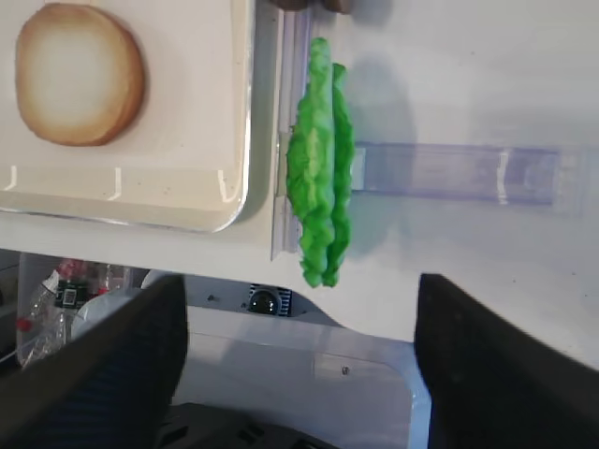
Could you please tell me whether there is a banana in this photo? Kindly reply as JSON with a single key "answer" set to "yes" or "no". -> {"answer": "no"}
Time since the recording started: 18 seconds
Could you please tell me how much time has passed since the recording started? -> 18 seconds
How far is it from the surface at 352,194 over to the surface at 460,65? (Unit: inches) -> 4.0 in
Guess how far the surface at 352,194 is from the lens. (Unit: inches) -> 11.7 in
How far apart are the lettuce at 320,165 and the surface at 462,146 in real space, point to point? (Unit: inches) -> 5.5 in
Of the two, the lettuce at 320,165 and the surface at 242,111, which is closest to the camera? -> The lettuce at 320,165
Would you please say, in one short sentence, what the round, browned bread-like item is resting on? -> The round, browned bread-like item is on a pale tray.
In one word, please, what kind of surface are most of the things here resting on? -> Table
